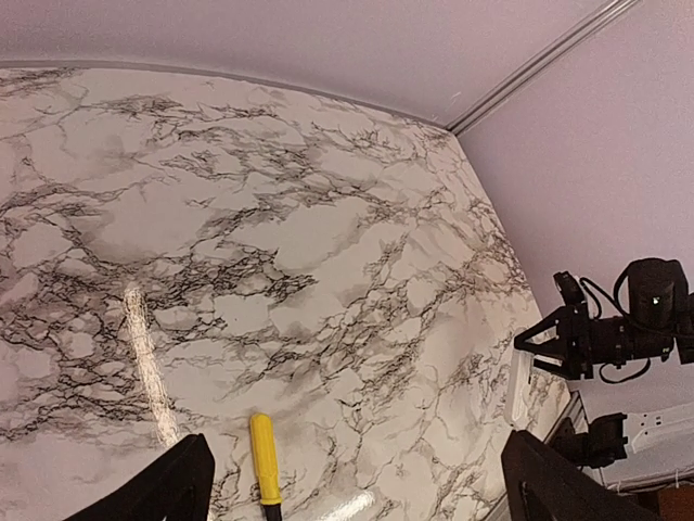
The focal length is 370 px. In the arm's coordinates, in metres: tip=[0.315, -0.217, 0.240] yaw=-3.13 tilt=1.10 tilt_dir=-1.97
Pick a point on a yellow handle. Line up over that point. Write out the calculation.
Yellow handle: at (261, 423)
Where the gripper would land: (188, 452)
Gap right in the picture ≈ 0.059 m
Gap up in the picture ≈ 0.033 m
Picture right, in the arm's axes = (cos(yaw), sin(yaw)) = (cos(-3.13), sin(-3.13)) = (-1.000, -0.012)
Picture up, in the arm's axes = (-sin(yaw), cos(yaw)) = (0.012, -1.000)
Move = gap right · picture right + gap up · picture up = 0.059 · (-1.000, -0.012) + 0.033 · (0.012, -1.000) = (-0.059, -0.034) m
Goal = tip + move = (0.315, -0.217) + (-0.059, -0.034) = (0.256, -0.251) m
Distance to move = √((-0.059)² + (-0.034)²) = 0.068 m
Lined up to begin with (within 0.02 m)? 0.068 ≥ 0.02, so no
